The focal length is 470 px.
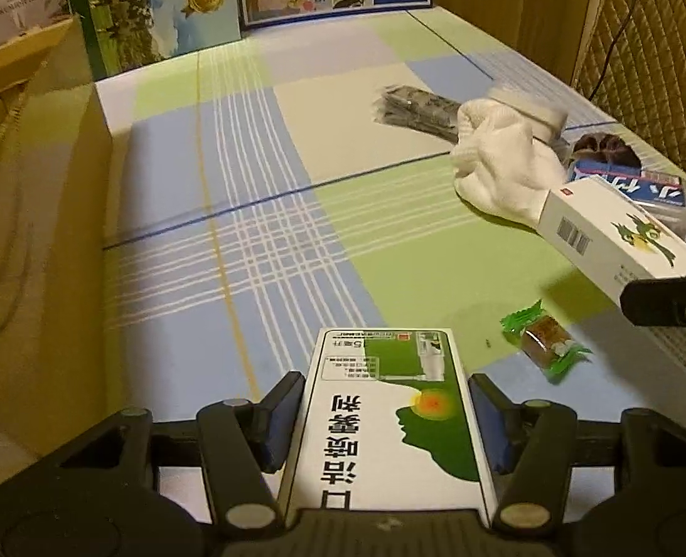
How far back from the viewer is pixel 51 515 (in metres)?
0.054

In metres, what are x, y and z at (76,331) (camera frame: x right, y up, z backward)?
(-0.136, -0.027, -0.210)

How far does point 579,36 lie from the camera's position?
0.866 m

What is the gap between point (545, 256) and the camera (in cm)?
27.5

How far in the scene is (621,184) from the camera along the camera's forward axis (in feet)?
0.808

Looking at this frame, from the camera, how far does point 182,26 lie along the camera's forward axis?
1.624 feet

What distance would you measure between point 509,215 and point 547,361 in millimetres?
110

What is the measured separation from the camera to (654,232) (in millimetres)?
173

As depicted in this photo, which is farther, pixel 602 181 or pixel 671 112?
pixel 671 112

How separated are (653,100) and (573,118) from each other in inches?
19.26

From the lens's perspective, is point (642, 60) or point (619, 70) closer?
point (642, 60)

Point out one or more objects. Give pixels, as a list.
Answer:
- green box (395, 423)

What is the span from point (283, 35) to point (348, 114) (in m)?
0.235

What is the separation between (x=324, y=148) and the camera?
36.3cm

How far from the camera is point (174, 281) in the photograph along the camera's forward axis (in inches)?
10.94

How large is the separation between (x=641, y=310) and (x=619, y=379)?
7.8 cm

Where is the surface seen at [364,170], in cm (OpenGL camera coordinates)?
(1.6, 8.0, -34.1)

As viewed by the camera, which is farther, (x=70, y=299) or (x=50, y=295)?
(x=70, y=299)
